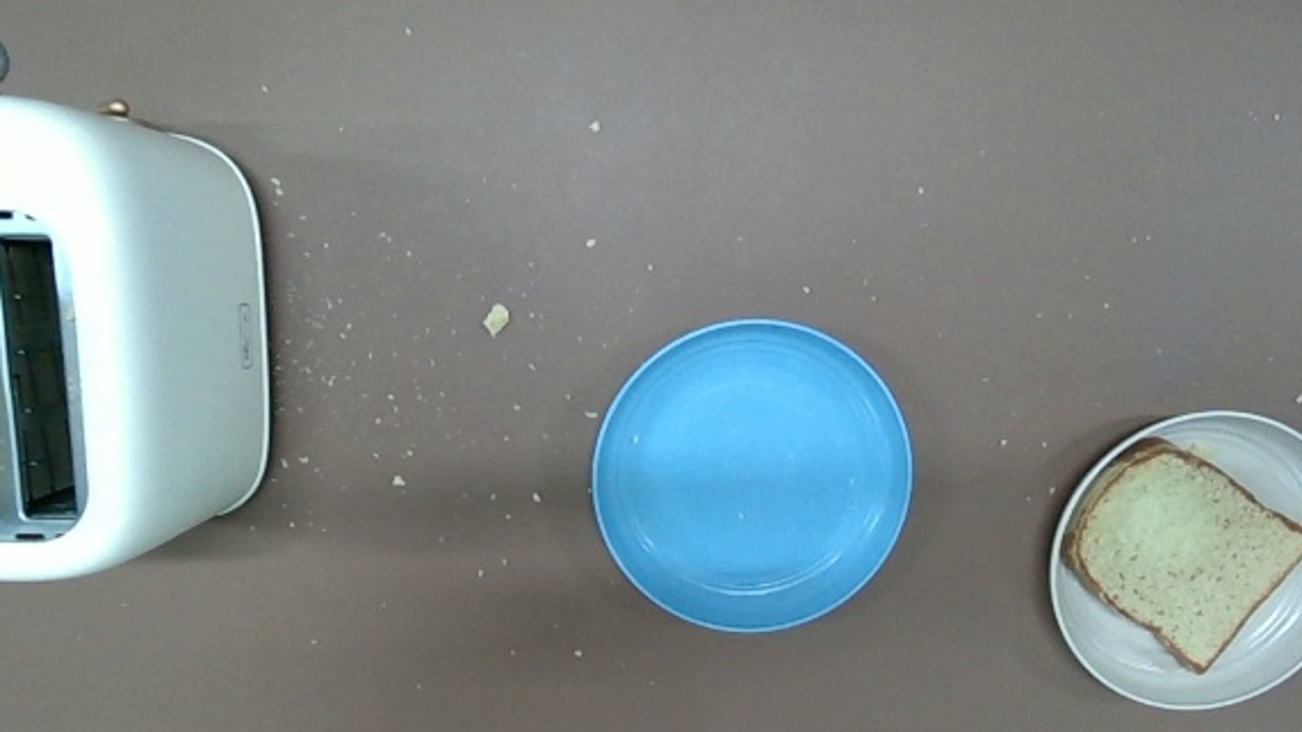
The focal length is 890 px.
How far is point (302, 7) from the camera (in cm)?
52.2
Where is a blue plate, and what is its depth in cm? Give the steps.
Location: (753, 457)
Edge pixels: (593, 475), (910, 475)
Span in pixels = 910 − 593 = 317 px
True span ≈ 19.9 cm
Depth = focal length × true span / span in pixels = 890 × 19.9 / 317 = 55.9 cm
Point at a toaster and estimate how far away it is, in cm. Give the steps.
Location: (101, 231)
Edge pixels: (82, 112), (82, 573)
Span in pixels = 573 − 112 = 461 px
True span ≈ 20.9 cm
Depth = focal length × true span / span in pixels = 890 × 20.9 / 461 = 40.3 cm
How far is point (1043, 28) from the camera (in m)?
0.529
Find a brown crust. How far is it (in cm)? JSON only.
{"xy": [1154, 445], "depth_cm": 55.4}
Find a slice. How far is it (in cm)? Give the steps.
Location: (1175, 543)
Edge pixels: (1125, 614), (1233, 478)
Span in pixels = √((1233 − 1125)² + (614 − 478)²) = 174 px
True span ≈ 10.8 cm
Depth = focal length × true span / span in pixels = 890 × 10.8 / 174 = 55.2 cm
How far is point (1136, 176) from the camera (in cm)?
54.3
